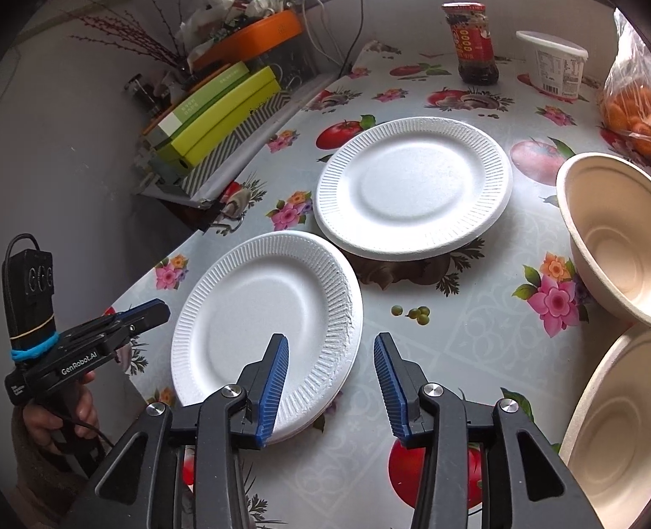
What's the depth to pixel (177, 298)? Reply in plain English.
That's 281 millimetres.
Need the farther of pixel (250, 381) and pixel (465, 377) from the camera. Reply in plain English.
I think pixel (465, 377).
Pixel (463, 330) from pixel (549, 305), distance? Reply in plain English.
62 millimetres or so.
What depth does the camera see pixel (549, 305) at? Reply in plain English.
Depth: 117 millimetres.
